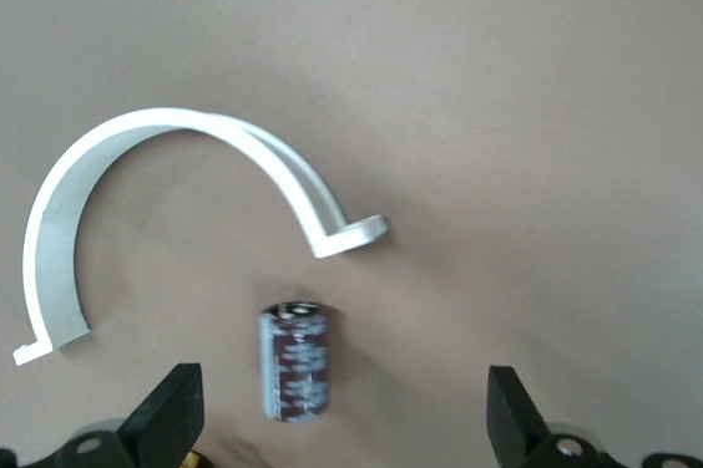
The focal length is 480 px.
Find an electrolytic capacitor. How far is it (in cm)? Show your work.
Pixel: (297, 361)
Opposite edges: (294, 301), (294, 421)
Apparent size = 421 − 301 = 120 px
Real size ≈ 5.2 cm
Distance from the camera = focal length × real size ÷ apparent size = 480 × 5.2 ÷ 120 = 20.8 cm
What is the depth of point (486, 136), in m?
0.206
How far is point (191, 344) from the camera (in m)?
0.248
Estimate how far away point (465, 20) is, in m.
0.202
